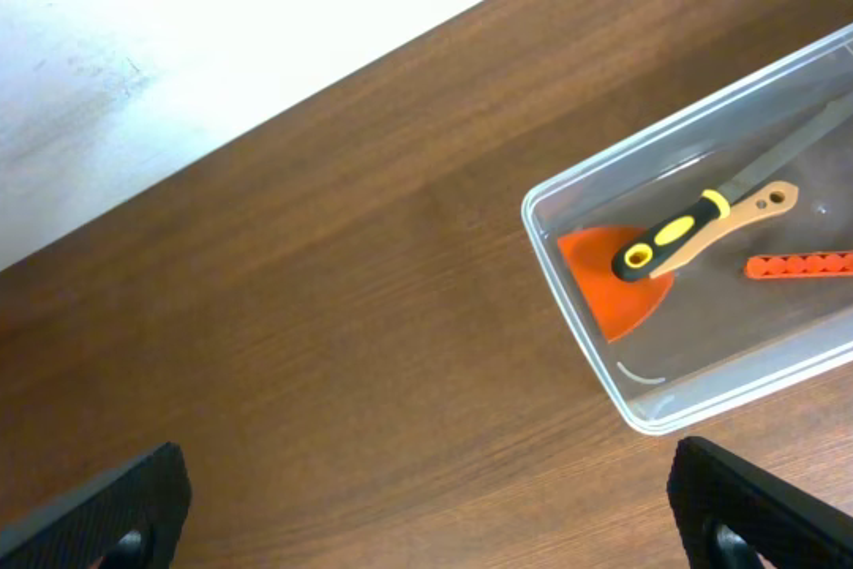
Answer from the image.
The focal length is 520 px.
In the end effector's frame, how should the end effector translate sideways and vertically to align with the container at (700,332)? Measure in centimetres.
It's 21.8 centimeters right and 14.5 centimeters down in the gripper's frame.
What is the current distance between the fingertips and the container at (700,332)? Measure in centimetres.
38.7 centimeters away.
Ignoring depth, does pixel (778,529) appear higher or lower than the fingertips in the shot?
Pixel (778,529) is lower in the shot.
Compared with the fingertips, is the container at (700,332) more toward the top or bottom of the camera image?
The container at (700,332) is closer to the top edge than the fingertips.
